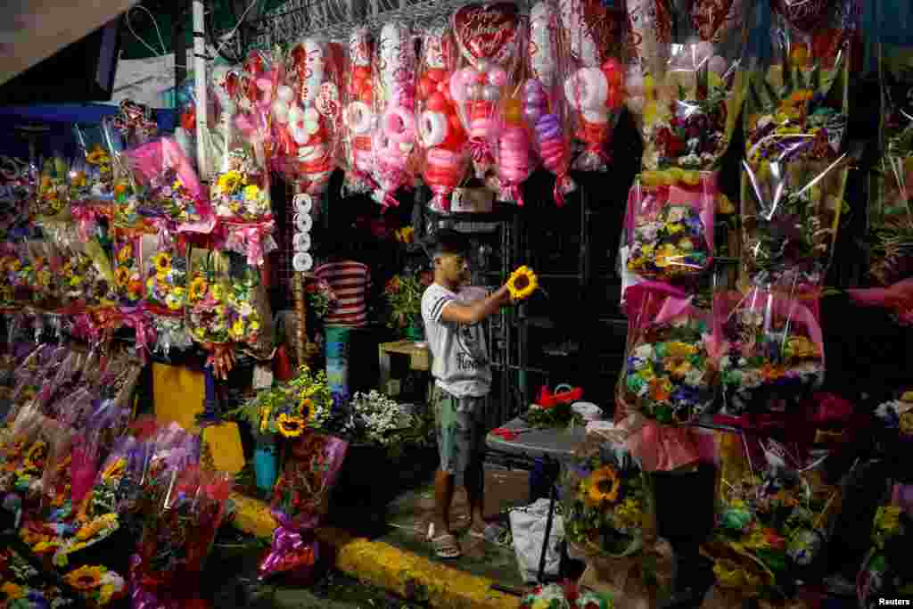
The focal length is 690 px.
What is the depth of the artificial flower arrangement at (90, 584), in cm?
329.7
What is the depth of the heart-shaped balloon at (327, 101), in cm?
485.2
